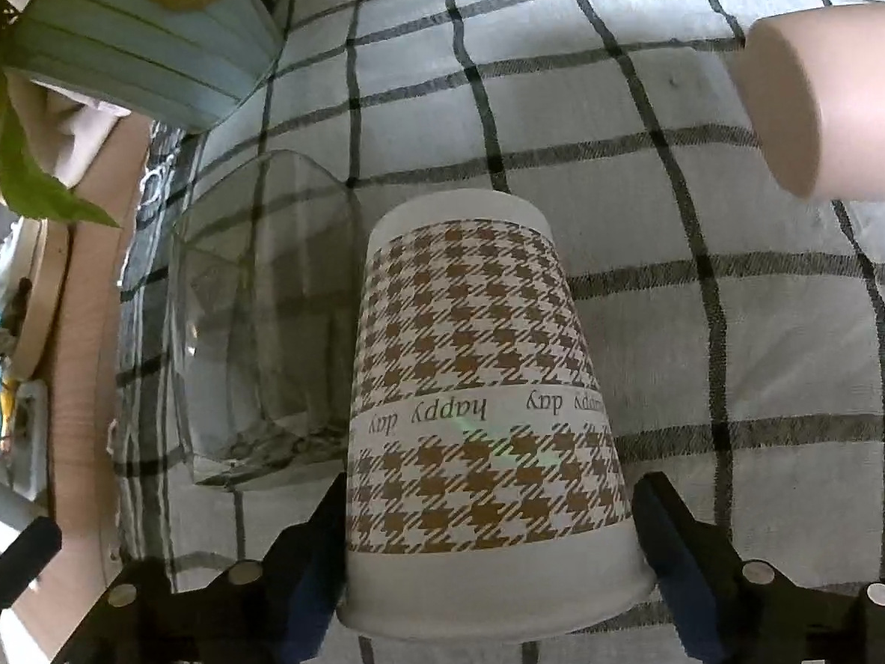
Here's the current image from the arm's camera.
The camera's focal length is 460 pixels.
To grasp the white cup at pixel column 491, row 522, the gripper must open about 5 cm.
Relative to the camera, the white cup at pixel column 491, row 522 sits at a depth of 7 cm.
